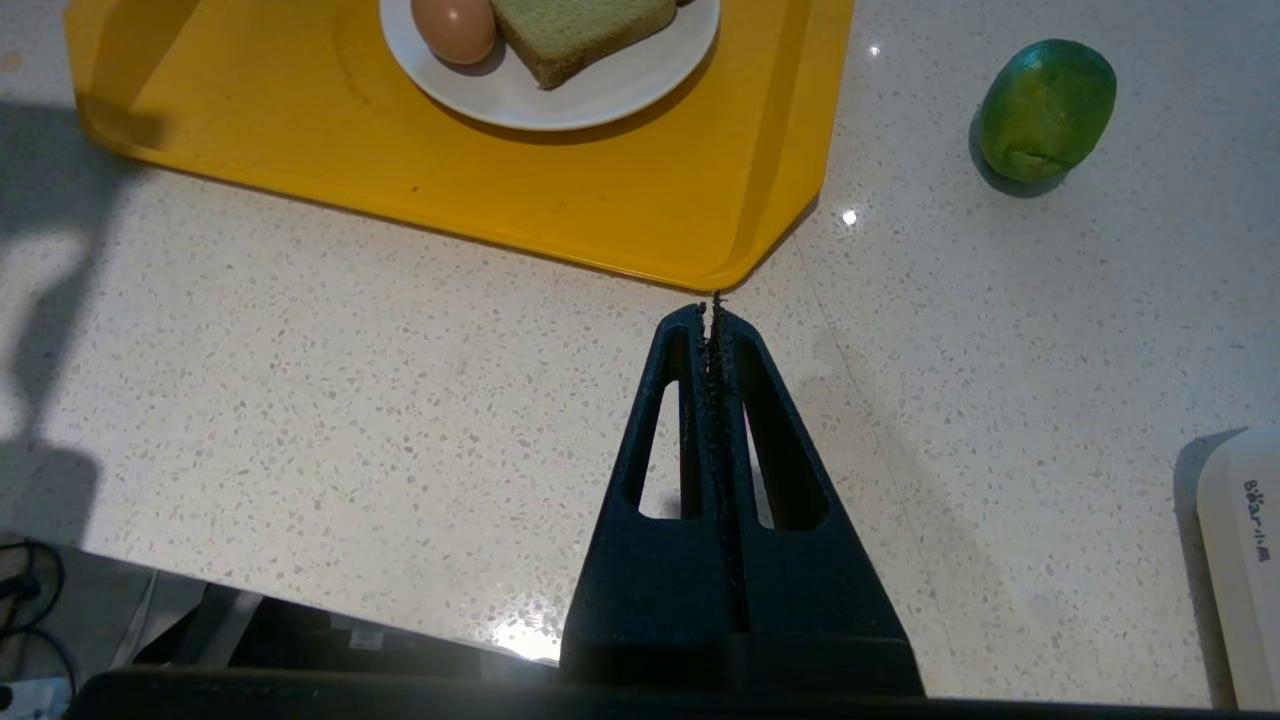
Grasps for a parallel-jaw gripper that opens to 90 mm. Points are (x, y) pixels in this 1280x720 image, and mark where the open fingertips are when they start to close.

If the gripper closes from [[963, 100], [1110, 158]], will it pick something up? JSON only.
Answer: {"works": true}

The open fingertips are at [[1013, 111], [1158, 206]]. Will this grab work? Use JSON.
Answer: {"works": false, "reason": "finger_hits_object"}

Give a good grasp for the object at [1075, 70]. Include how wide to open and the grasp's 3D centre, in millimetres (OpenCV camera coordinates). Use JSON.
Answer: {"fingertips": [[972, 74], [1105, 166]], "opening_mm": 86, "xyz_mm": [215, -132, 346]}

